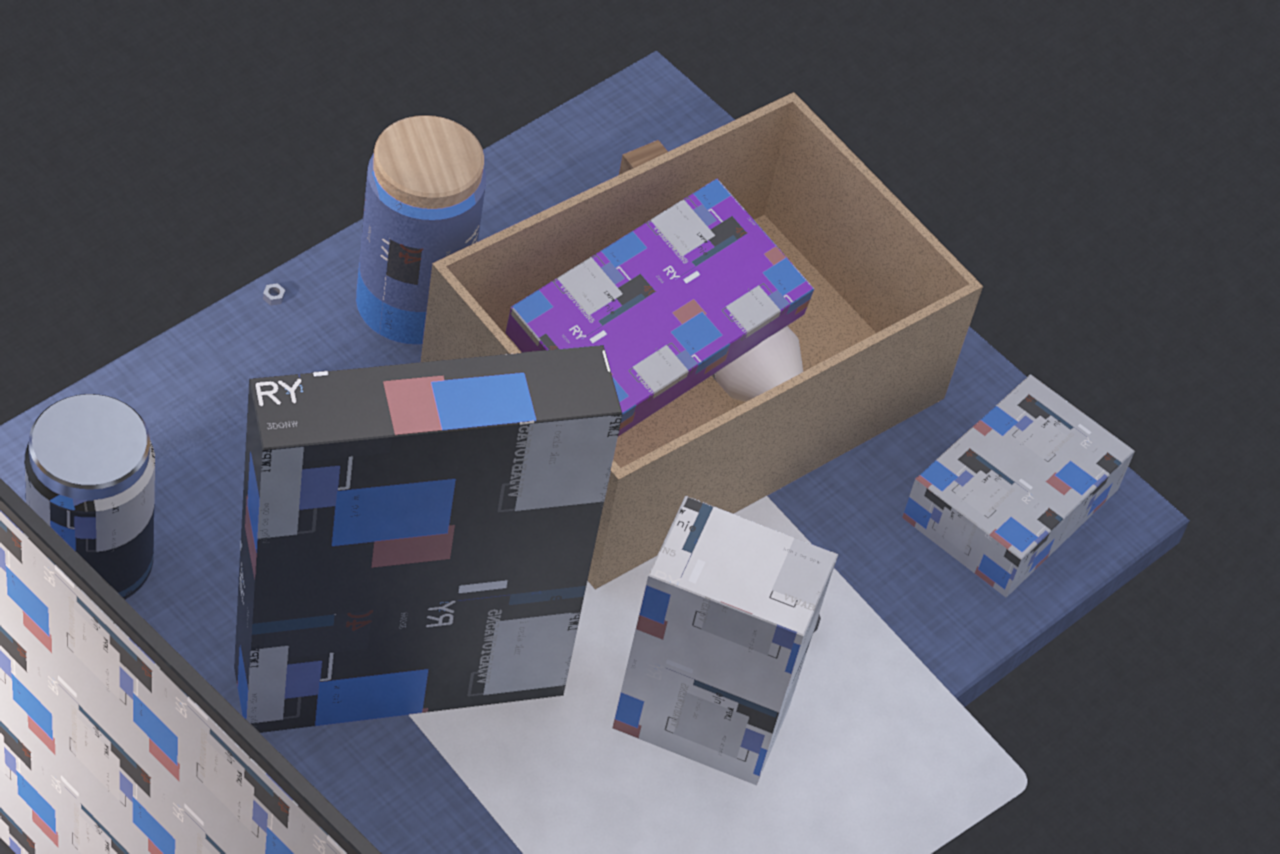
<question>Measure the straight-line distance from the box located at (x=1017, y=485) to the spot at pixel (x=1133, y=802).</question>
<answer>From the box located at (x=1017, y=485) to the spot at pixel (x=1133, y=802) it is 2.5 ft.</answer>
<question>What's the depth to the nut located at (x=275, y=290)?</question>
<answer>From the lens, the nut located at (x=275, y=290) is about 6.9 ft away.</answer>
<question>How much distance separates the camera from the box located at (x=1017, y=485)?</question>
<answer>The camera is separated from the box located at (x=1017, y=485) by 6.6 ft.</answer>
<question>How far apart are the spot at pixel (x=711, y=388) and the nut located at (x=275, y=290) in real space, point to point?</question>
<answer>The distance separating the spot at pixel (x=711, y=388) and the nut located at (x=275, y=290) is roughly 1.0 ft.</answer>
<question>If I'm looking through this camera, how far away is the spot at pixel (x=494, y=438)?</question>
<answer>The camera is separated from the spot at pixel (x=494, y=438) by 5.5 ft.</answer>
<question>Is the gap between the camera and the spot at pixel (x=1133, y=802) smaller than 4 ft?</question>
<answer>no</answer>
